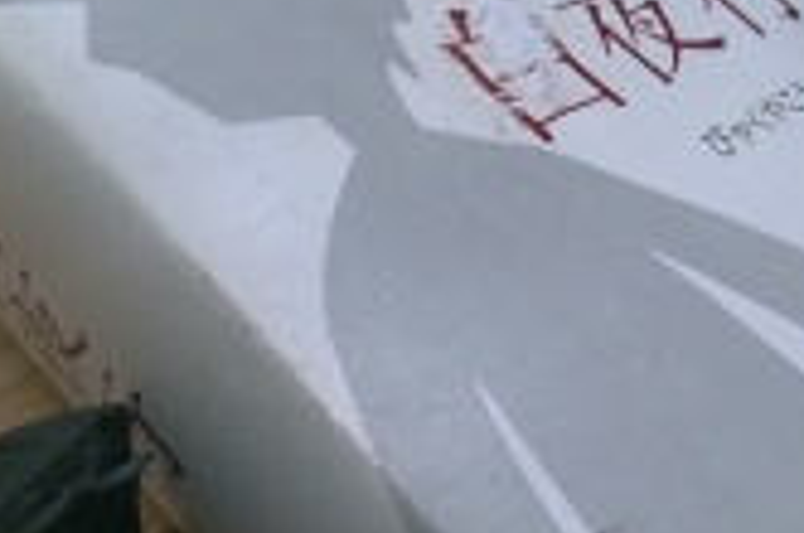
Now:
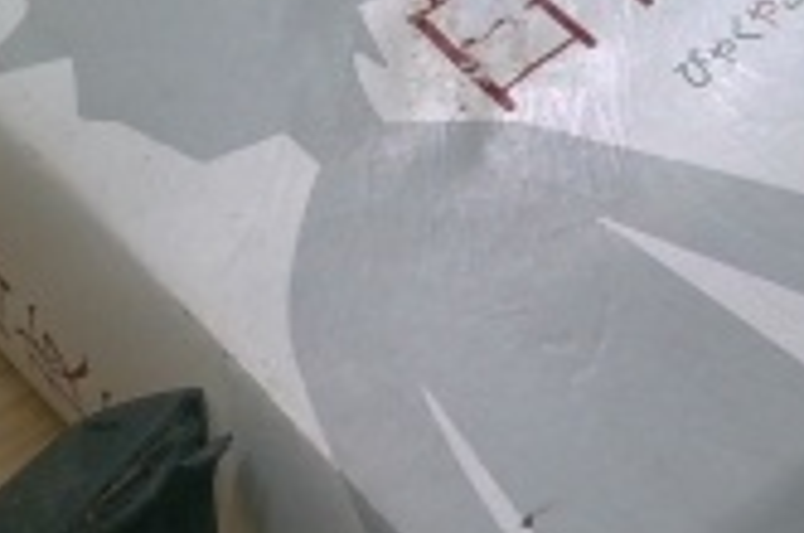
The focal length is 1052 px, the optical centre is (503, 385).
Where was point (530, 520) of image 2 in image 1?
out of view
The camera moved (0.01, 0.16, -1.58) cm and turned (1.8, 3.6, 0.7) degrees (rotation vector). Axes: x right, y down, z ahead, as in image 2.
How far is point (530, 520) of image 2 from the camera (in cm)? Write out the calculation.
Match in image 1: out of view, so can't triangulate
Estimated depth ≈ 8.6 cm
